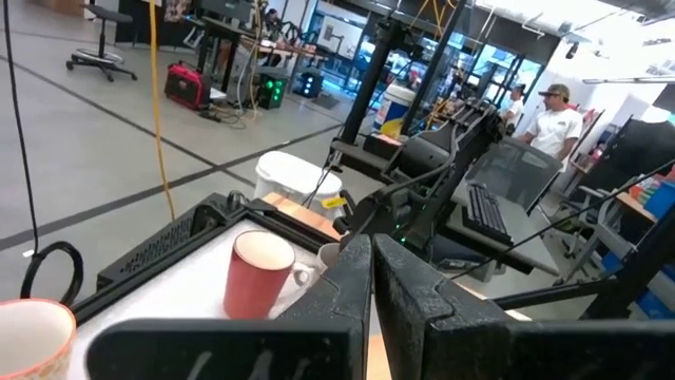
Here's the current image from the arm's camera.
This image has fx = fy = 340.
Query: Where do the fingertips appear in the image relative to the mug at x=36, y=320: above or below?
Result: above
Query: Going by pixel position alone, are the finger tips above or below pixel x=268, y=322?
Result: above
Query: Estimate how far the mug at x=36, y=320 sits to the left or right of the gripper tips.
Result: 30.8 cm left
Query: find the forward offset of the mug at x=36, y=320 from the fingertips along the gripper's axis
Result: 17.0 cm
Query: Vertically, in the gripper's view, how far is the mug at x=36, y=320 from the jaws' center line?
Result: 17.4 cm down
